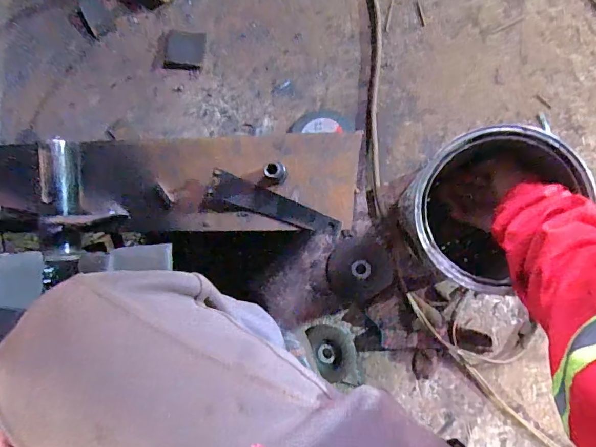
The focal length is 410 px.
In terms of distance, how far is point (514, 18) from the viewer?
1.897 ft

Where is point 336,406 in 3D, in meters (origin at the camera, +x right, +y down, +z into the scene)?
(0.025, 0.117, 0.259)

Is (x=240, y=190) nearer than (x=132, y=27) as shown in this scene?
Yes

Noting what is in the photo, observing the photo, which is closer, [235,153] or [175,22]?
[235,153]

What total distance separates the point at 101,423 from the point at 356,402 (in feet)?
0.485

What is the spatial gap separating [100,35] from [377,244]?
0.550 metres

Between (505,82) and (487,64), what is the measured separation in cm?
3.7

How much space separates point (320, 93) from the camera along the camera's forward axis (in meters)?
0.618

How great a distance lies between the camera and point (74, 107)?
2.178 ft

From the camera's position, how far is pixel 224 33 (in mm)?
623

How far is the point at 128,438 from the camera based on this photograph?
213 mm

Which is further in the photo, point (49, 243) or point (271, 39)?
point (271, 39)

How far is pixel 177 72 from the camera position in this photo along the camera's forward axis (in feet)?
2.105

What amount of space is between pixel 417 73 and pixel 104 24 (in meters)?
0.495

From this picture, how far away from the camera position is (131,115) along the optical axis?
642mm

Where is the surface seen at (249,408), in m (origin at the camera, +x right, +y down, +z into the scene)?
(-0.028, 0.110, 0.240)

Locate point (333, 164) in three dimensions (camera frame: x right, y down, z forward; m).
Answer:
(0.036, -0.061, 0.417)

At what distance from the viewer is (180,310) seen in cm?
26.4

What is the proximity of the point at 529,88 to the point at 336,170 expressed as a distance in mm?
361

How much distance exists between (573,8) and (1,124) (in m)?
0.890

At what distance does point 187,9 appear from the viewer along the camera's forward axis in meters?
0.628

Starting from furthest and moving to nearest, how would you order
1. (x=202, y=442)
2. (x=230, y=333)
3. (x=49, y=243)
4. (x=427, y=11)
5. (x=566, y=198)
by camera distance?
(x=427, y=11) → (x=49, y=243) → (x=566, y=198) → (x=230, y=333) → (x=202, y=442)

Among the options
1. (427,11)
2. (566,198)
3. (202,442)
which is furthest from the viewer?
(427,11)
